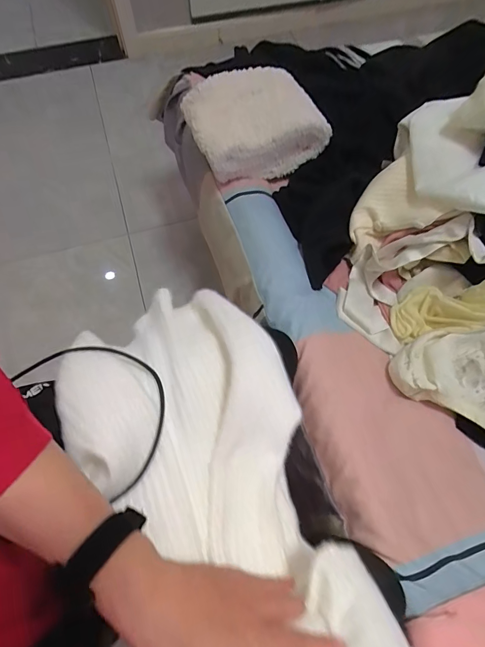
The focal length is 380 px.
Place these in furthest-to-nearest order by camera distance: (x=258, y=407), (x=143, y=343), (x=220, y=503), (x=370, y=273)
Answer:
(x=370, y=273) > (x=143, y=343) > (x=258, y=407) > (x=220, y=503)

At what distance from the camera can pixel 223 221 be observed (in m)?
0.688

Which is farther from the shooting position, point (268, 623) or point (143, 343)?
point (143, 343)

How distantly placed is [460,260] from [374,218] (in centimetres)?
14.8

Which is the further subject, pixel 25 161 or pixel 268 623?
pixel 25 161

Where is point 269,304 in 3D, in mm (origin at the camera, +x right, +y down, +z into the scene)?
(44, -31, 620)

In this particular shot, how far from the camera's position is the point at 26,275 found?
1098 mm

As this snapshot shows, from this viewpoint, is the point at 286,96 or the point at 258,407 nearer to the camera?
the point at 258,407

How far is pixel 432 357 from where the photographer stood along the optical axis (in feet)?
1.842

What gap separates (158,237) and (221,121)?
1.847 ft

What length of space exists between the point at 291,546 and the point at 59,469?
262mm

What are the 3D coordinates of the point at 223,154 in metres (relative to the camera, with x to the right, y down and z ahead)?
(-0.031, -0.267, 0.607)

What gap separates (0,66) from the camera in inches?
53.29

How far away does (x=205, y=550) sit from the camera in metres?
0.359

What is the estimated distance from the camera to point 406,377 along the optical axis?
54.3 cm

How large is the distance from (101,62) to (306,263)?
1.274 meters

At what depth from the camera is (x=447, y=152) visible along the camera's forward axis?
572mm

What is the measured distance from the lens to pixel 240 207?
68.2 centimetres

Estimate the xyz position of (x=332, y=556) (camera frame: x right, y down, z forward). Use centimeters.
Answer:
(8.1, 20.8, 34.4)

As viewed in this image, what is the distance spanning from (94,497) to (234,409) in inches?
6.88

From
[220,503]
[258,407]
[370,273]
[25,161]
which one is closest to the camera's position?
[220,503]

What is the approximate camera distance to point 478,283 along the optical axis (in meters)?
0.550

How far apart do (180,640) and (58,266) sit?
1044mm
